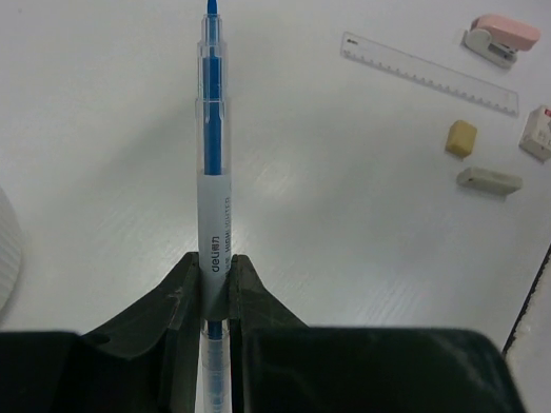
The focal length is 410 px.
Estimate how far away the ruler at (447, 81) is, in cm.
45.4
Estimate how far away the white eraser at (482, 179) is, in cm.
37.2
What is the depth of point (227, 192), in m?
0.121
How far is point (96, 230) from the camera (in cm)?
31.0
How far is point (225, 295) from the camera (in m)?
0.130
